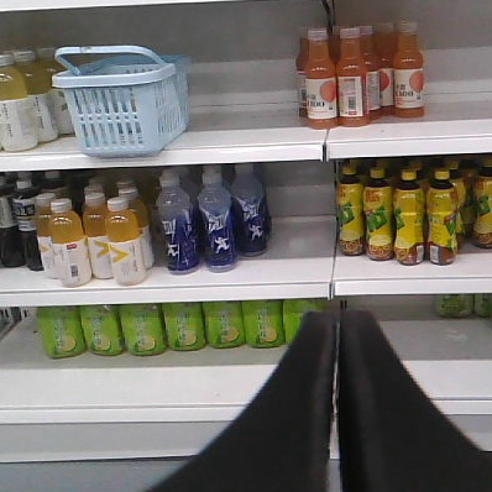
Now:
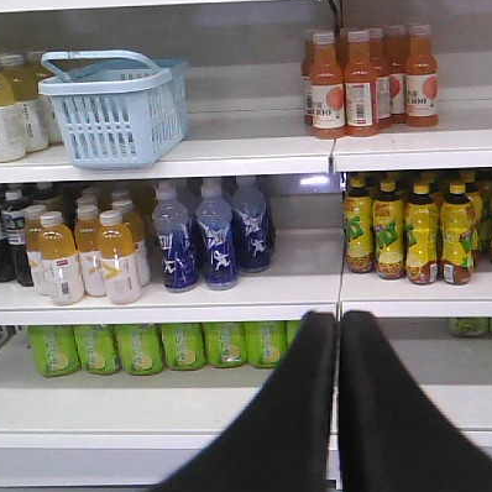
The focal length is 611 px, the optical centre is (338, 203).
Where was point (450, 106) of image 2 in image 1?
[435, 99]
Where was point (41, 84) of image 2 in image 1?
[55, 77]
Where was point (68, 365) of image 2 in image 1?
[75, 346]
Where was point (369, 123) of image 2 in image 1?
[359, 114]
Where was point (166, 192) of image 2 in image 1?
[169, 179]
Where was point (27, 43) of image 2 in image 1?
[37, 40]
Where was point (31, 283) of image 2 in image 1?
[41, 267]
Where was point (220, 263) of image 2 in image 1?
[220, 247]
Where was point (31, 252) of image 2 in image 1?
[41, 237]
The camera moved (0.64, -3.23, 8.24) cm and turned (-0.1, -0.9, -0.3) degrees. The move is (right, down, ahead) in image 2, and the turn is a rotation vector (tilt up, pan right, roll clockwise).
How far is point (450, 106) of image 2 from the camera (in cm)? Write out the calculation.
In image 1: (435, 99)
Lens distortion: small
Without the rotation = (435, 99) rotated by (0.1, 0.9, 0.3) degrees = (445, 98)
Parallax in y = 98 − 106 = -8 px, too small to triangulate
Estimated depth ≈ 137.7 cm
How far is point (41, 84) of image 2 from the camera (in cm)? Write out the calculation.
In image 1: (55, 77)
Lens distortion: small
Without the rotation = (55, 77) rotated by (0.1, 0.9, 0.3) degrees = (67, 75)
Parallax in x = 67 − 41 = 26 px
Pixels from centre = 67 − 338 = -271 px
Depth = (focal length × move right − pixels from centre × move ahead) ÷ parallax = (611 × 0.64 − (-271) × 8.24) ÷ 26 = (391.04 − (-2233.04)) ÷ 26 = 2624.08 ÷ 26 = 100.9 cm
